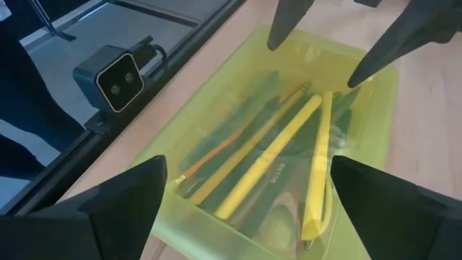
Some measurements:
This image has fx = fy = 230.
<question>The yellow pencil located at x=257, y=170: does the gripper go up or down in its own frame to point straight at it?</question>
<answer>The gripper should go down.</answer>
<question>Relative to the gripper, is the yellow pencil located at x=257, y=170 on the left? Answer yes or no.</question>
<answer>No</answer>
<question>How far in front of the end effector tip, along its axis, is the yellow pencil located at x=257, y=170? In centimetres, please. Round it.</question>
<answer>7 centimetres along the approach axis.</answer>
